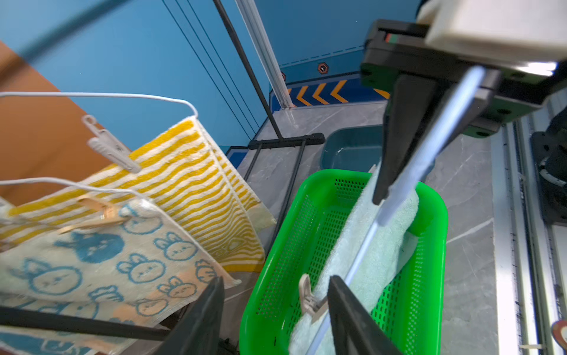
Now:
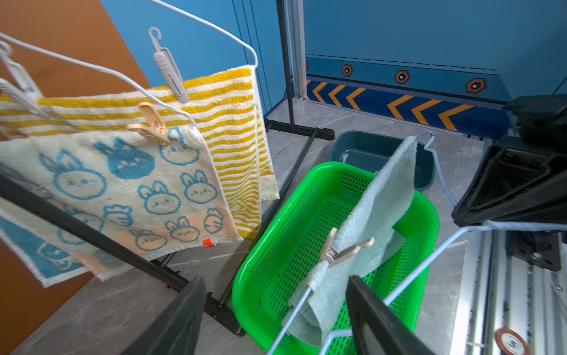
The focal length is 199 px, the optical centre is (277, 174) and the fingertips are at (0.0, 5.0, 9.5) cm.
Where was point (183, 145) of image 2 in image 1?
[141, 217]
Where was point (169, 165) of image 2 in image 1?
[138, 237]
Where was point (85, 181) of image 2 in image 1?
[59, 278]
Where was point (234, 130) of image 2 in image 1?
[197, 180]
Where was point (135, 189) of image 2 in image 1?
[113, 268]
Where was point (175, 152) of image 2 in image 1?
[138, 224]
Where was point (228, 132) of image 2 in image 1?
[193, 183]
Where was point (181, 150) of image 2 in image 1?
[143, 220]
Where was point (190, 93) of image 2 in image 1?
[139, 162]
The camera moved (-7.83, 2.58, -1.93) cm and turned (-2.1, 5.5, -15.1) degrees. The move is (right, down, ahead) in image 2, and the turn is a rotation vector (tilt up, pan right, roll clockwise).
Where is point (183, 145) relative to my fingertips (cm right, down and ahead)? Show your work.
Same point in image 1: (141, 217)
Lens distortion: small
With the camera's turn undone = (141, 217) rotated by (2.1, -5.5, 15.1) degrees = (105, 170)
Shift in x = 105 - 183 = -78 px
Pixels from centre = 105 - 277 = -172 px
Depth = (focal length * move right - pixels from centre * move ahead) / shift = (199 * (-7.83) - (-172) * (-1.93)) / (-78) = (-1558.17 - 331.96) / (-78) = -1890.13 / (-78) = 24.2 cm
Right of the camera ~ -11.5 cm
Down from the camera ~ -3.3 cm
From the fingertips = (right, down, depth) - fingertips = (-11.5, -3.3, 24.2) - (0.0, 5.0, 9.5) = (-11.5, -8.3, 14.7) cm
Between the fingers? no
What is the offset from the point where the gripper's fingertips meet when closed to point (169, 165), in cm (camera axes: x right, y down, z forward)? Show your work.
Same point in image 1: (138, 237)
Lens distortion: small
With the camera's turn undone = (138, 237) rotated by (2.1, -5.5, 15.1) degrees = (97, 190)
Shift in x = 97 - 169 = -72 px
Pixels from centre = 97 - 277 = -180 px
Depth = (focal length * move right - pixels from centre * move ahead) / shift = (199 * (-7.83) - (-180) * (-1.93)) / (-72) = (-1558.17 - 347.4) / (-72) = -1905.57 / (-72) = 26.5 cm
Right of the camera = (x - centre x) * depth / focal length = (169 - 277) * 26.5 / 199 = -14.4 cm
Down from the camera = (y - centre y) * depth / focal length = (165 - 174) * 26.5 / 199 = -1.2 cm
From the fingertips = (right, down, depth) - fingertips = (-14.4, -1.2, 26.5) - (0.0, 5.0, 9.5) = (-14.4, -6.2, 17.0) cm
Between the fingers? no
